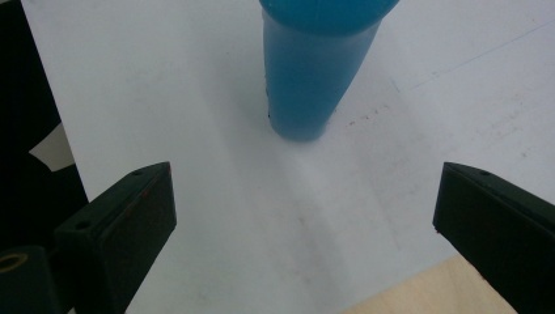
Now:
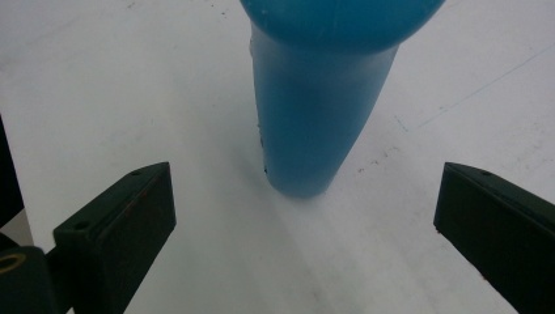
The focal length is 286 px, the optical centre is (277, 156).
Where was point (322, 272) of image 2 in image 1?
[308, 204]
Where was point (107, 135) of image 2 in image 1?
[131, 73]
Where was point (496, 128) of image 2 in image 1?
[480, 96]
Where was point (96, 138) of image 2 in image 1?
[121, 74]
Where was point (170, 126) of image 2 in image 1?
[187, 69]
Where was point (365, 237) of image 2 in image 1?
[348, 179]
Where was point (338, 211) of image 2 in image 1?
[328, 156]
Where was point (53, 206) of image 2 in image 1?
[87, 131]
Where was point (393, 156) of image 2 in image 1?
[382, 113]
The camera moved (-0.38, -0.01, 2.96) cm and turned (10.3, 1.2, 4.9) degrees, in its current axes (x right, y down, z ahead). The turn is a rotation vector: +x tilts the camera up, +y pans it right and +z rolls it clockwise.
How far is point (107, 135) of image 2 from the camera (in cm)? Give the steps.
Same point in image 1: (131, 73)
Lens distortion: small
Corrected for the turn = (131, 73) rotated by (-10.3, -1.2, -4.9) degrees = (124, 138)
Disparity in x = 124 - 107 = 17 px
Pixels from centre = 124 - 277 = -153 px
Depth = (focal length * move right - pixels from centre * move ahead) / disparity = (286 * (-0.38) - (-153) * 2.96) / 17 = (-108.68 - (-452.88)) / 17 = 344.2 / 17 = 20.2 cm
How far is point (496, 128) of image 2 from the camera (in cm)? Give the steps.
Same point in image 1: (480, 96)
Lens distortion: small
Corrected for the turn = (480, 96) rotated by (-10.3, -1.2, -4.9) degrees = (463, 133)
Disparity in x = 463 - 496 = -33 px
Pixels from centre = 463 - 277 = 186 px
Depth = (focal length * move right - pixels from centre * move ahead) / disparity = (286 * (-0.38) - 186 * 2.96) / (-33) = (-108.68 - 550.56) / (-33) = -659.24 / (-33) = 20.0 cm
